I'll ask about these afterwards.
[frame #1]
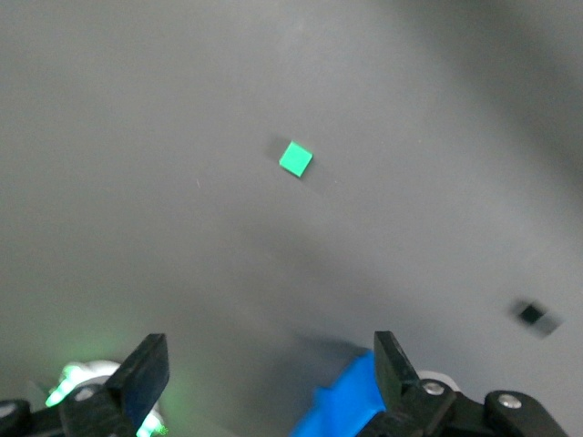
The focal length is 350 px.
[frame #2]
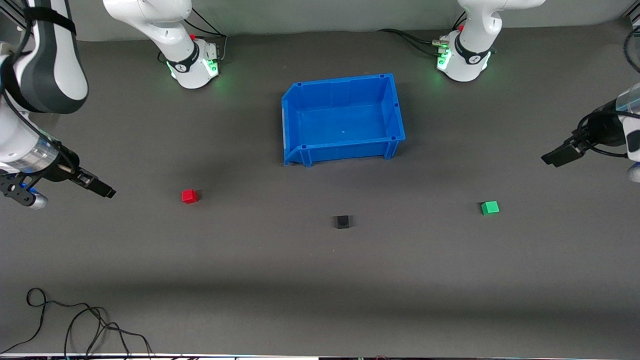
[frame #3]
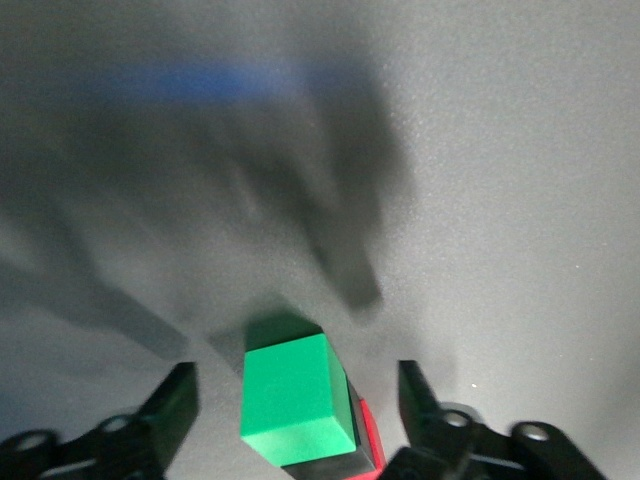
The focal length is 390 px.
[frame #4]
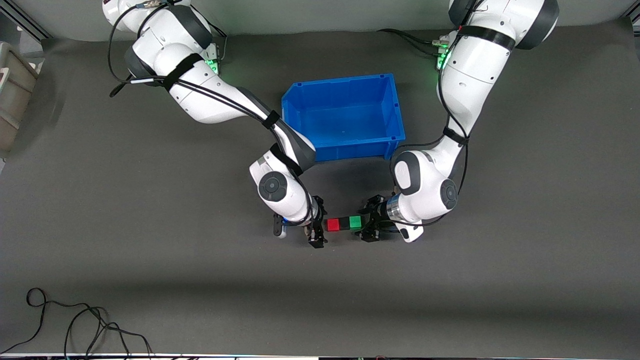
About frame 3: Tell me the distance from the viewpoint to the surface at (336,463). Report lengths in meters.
0.151

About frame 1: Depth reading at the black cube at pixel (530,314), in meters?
0.587

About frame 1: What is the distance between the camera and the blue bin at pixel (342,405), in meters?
0.565

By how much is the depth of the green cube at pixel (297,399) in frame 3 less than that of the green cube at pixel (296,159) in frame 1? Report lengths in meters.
0.388

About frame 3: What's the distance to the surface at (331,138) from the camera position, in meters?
0.106

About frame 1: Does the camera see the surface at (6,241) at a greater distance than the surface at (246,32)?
Yes.

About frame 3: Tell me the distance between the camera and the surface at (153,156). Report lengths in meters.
0.101

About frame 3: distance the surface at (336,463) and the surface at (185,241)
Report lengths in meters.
0.104

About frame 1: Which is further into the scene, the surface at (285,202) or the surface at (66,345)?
surface at (66,345)

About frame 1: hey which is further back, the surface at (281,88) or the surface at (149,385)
surface at (281,88)

